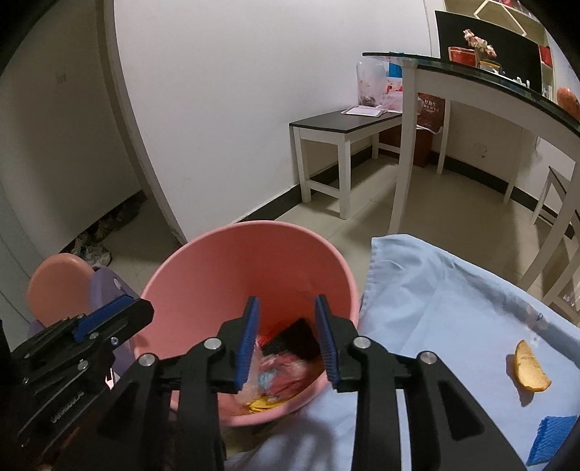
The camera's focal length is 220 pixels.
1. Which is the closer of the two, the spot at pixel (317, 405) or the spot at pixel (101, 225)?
the spot at pixel (317, 405)
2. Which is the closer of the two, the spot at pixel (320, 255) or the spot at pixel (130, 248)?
the spot at pixel (320, 255)
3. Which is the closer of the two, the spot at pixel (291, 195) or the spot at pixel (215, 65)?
the spot at pixel (215, 65)
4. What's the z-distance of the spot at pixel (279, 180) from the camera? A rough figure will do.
about 106 cm
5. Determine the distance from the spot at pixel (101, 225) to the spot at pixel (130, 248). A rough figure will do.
about 61 cm
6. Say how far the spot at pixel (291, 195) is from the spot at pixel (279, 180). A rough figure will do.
about 12 cm
